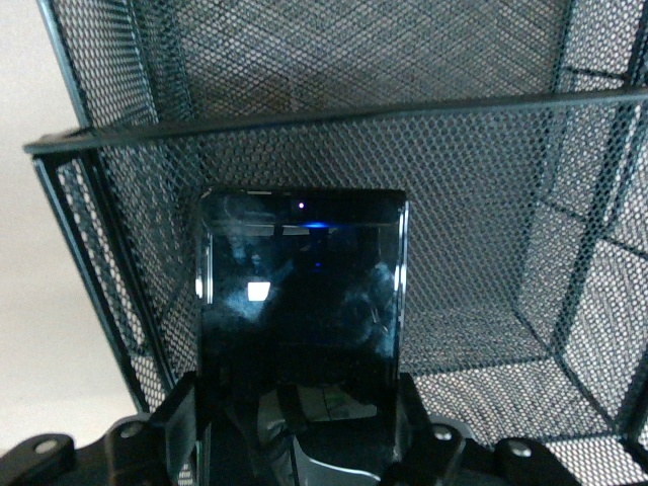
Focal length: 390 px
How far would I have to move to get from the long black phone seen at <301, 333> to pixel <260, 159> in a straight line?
Roughly 15.4 cm.
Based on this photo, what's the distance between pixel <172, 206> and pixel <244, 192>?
Straight line: 9.7 cm.
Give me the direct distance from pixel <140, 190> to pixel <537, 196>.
I get 26.7 cm.
